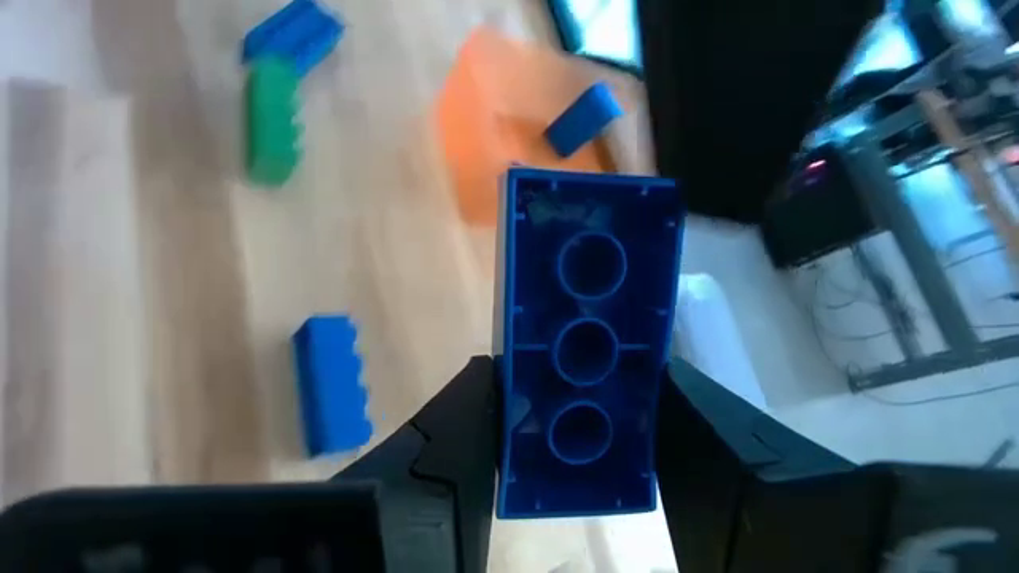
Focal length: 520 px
If a text caption were centered exactly between the blue brick seen at [589, 113] and the green brick seen at [271, 93], on which side of the caption would the green brick seen at [271, 93] be: left or right?

Left.

Suppose a depth-based mist overlay is applied to the picture. Which of the blue block seen at [589, 223] or the blue brick seen at [589, 113] would be hidden less by the mist?

The blue block.

If the arm carries something sideways from the blue brick seen at [589, 113] to the green brick seen at [271, 93], which direction does it move across the picture, left or right?

Left.

